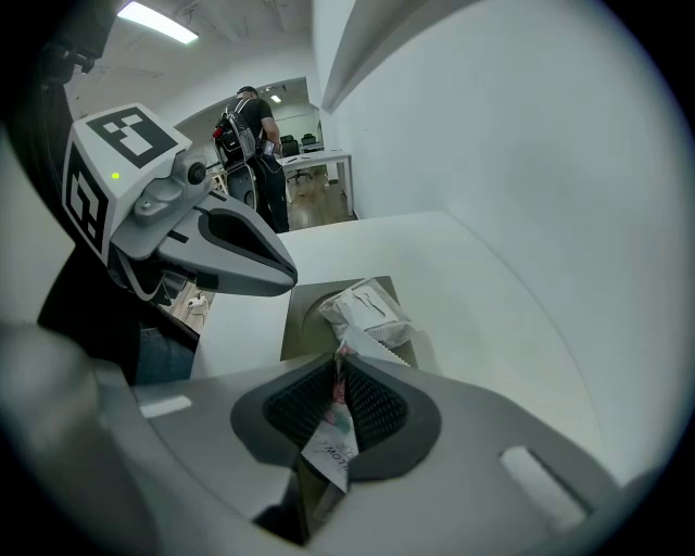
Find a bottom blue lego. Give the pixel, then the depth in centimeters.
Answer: I can't find the bottom blue lego in this picture.
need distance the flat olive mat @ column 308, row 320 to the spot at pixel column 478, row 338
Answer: The flat olive mat @ column 308, row 320 and the spot at pixel column 478, row 338 are 22.7 centimeters apart.
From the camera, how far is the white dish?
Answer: This image doesn't seem to have a white dish in it.
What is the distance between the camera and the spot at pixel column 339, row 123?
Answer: The estimated depth of the spot at pixel column 339, row 123 from the camera is 177.4 centimeters.
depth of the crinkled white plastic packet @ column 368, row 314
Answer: The depth of the crinkled white plastic packet @ column 368, row 314 is 13.6 centimeters.
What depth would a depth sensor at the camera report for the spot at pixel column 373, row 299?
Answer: By my estimate, the spot at pixel column 373, row 299 is 15.2 centimeters from the camera.
